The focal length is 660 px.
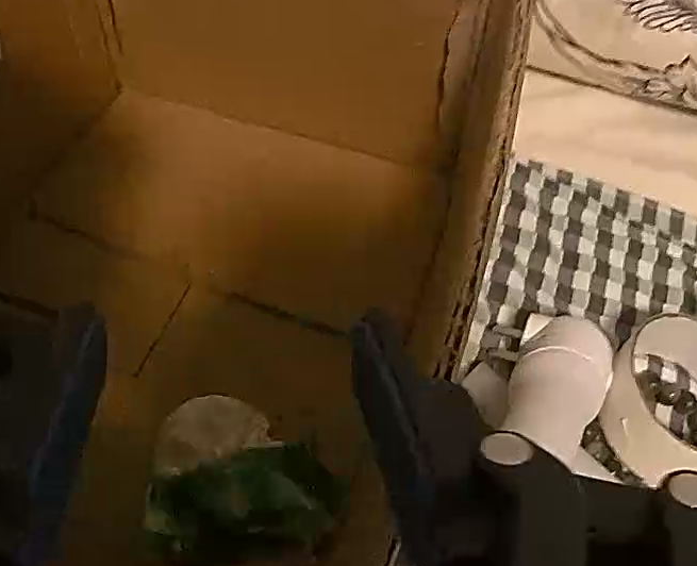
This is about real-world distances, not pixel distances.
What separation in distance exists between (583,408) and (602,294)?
0.296ft

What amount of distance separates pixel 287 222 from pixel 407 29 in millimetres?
113

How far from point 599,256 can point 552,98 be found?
0.119 meters

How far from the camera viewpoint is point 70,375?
9.2cm

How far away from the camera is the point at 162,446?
24.7cm

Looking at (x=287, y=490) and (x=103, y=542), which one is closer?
(x=287, y=490)

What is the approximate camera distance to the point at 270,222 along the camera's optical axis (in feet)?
1.072

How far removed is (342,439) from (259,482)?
66mm

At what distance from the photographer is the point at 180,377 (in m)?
0.283

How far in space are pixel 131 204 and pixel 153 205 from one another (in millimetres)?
12

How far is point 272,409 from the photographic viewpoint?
28.0cm

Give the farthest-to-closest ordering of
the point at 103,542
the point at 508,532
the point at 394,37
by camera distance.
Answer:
the point at 394,37 > the point at 103,542 > the point at 508,532

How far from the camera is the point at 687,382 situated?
0.308 m

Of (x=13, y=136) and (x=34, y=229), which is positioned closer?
(x=13, y=136)

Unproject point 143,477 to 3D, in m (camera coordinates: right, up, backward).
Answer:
(-0.081, -0.084, -0.257)

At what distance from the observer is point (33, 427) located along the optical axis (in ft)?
0.264

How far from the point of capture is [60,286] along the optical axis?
0.978 ft

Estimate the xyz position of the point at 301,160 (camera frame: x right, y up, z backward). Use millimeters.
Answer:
(-25, 66, -347)

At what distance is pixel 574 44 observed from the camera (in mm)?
369

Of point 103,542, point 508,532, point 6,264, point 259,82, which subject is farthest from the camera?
point 259,82

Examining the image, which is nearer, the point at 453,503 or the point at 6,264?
the point at 453,503

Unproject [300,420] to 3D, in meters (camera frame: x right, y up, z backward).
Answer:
(-0.019, -0.059, -0.278)

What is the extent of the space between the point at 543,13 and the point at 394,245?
172 millimetres
